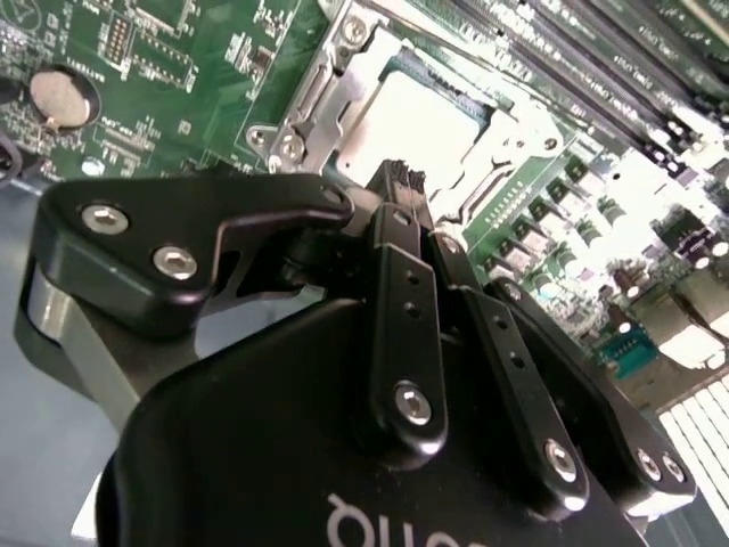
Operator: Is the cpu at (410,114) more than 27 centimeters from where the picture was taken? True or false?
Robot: False.
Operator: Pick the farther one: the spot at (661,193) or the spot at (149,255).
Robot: spot at (661,193)
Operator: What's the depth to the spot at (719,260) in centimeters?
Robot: 19.8
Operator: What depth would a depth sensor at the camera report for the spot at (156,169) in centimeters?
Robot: 18.3
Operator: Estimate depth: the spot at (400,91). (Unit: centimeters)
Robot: 15.4
